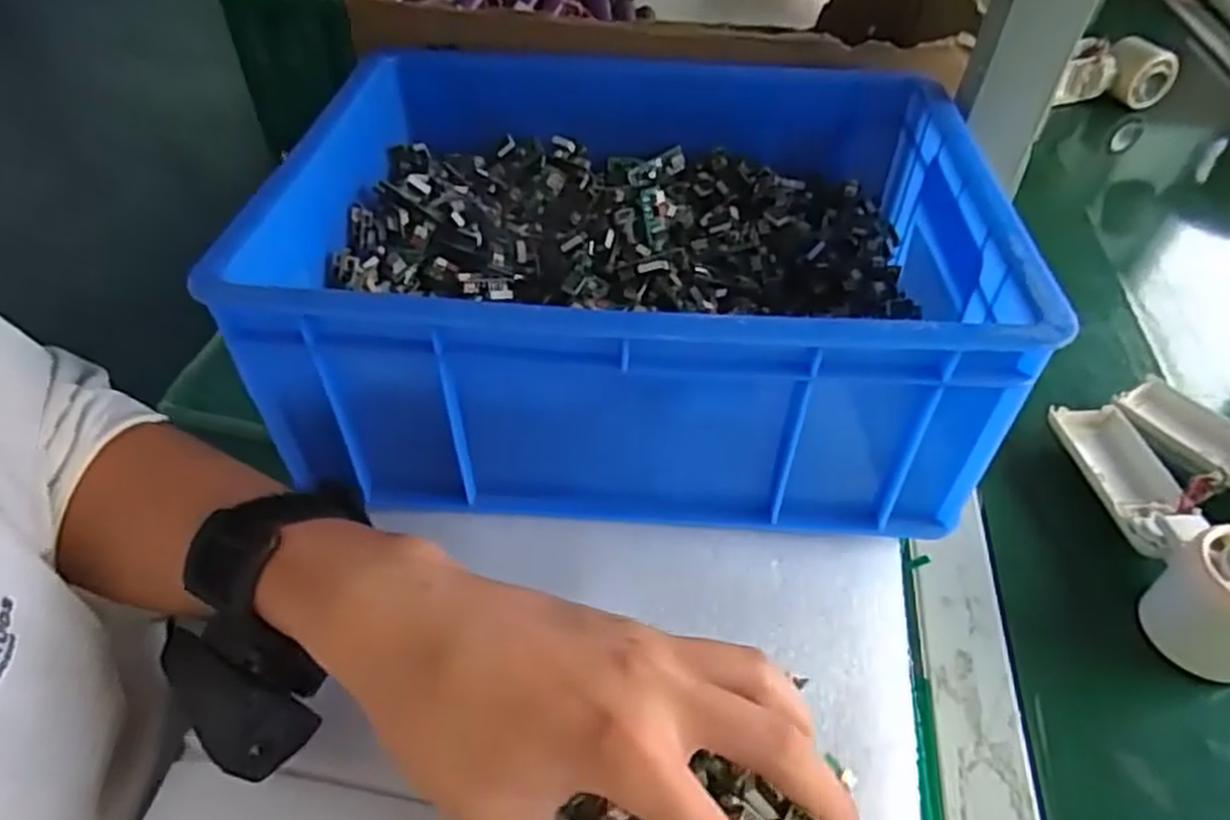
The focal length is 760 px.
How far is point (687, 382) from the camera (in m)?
0.349
